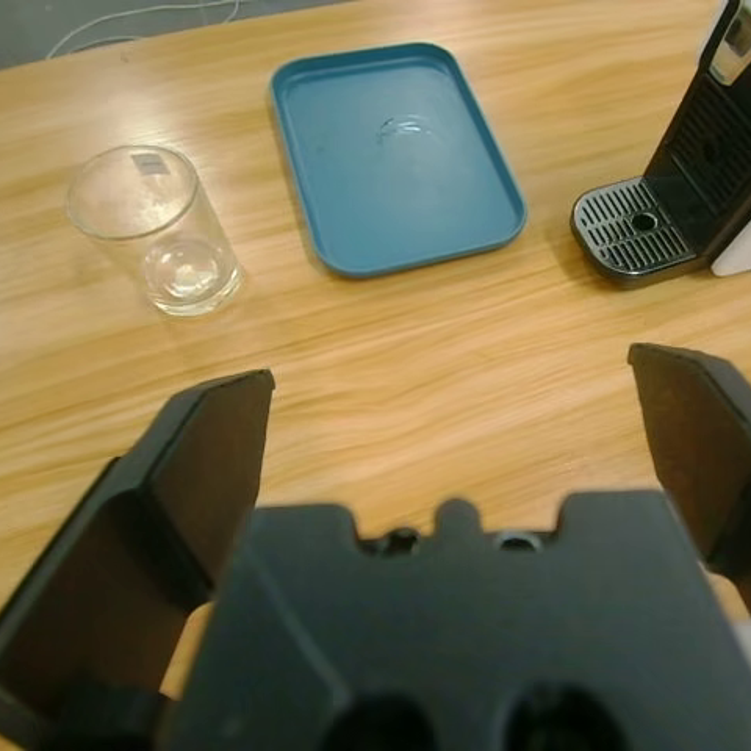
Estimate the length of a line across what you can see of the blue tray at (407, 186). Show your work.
Physical size ≈ 16.9 cm
Edges: (298, 181), (488, 128)
Size in the image = √((488 − 298)² + (181 − 128)²) = 197 px
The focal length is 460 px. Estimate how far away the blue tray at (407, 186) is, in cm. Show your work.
Distance = focal length × physical size / size in the image = 460 × 16.9 / 197 = 39.5 cm
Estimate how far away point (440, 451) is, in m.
0.304
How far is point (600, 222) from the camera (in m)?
0.350
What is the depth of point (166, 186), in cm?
29.3
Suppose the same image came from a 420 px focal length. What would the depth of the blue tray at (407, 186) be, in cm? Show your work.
Distance = focal length × physical size / size in the image = 420 × 16.9 / 197 = 36.0 cm
